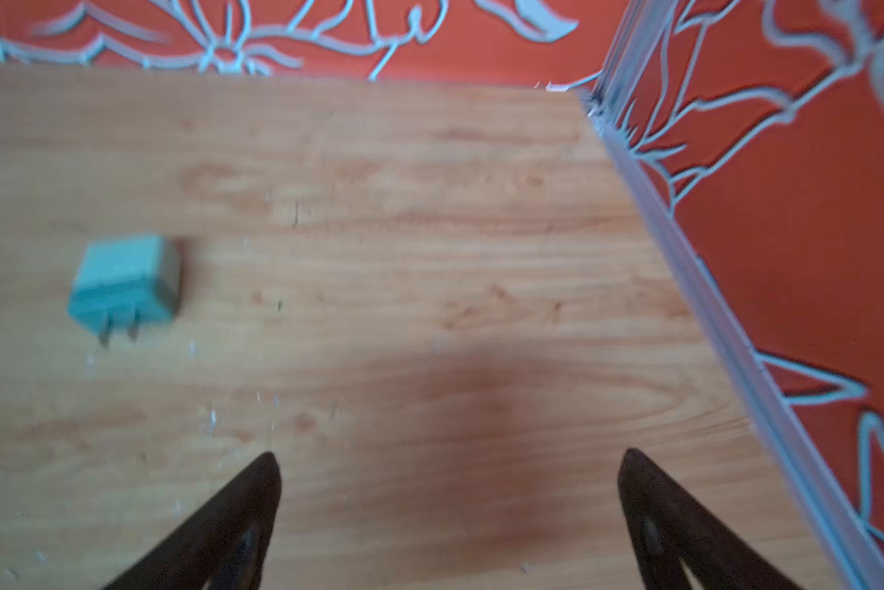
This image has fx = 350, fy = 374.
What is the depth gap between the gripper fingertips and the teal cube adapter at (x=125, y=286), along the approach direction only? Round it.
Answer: 10 cm
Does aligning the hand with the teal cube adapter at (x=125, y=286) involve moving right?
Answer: no
